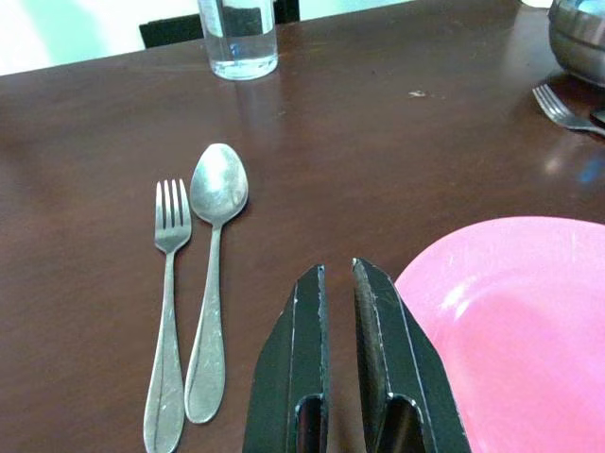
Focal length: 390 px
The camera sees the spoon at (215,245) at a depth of twenty-four centimetres.
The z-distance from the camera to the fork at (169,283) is twenty-two centimetres.
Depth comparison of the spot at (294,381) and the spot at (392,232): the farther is the spot at (392,232).
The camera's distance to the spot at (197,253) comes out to twenty-five centimetres.
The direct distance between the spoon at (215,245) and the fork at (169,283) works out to four centimetres.
